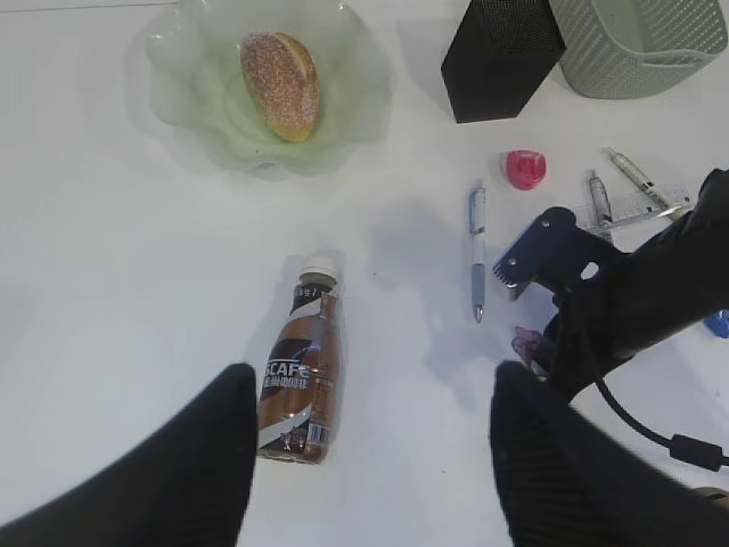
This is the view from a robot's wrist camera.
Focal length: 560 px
> Any idea how wide the pink sharpener near <524, 170> is? Write numbers in words.
thirty-eight millimetres
> Tell me how wide the coffee near <302, 377> is. Write numbers in words.
sixty millimetres
> Q: distance between the coffee near <302, 377> and the pink sharpener near <524, 170>? Write numbers in words.
three hundred twelve millimetres
> What's the depth to the pen holder near <500, 51>? Write numbers in words.
four hundred ninety-five millimetres
> So how long's the coffee near <302, 377>? Write numbers in words.
one hundred sixty-eight millimetres
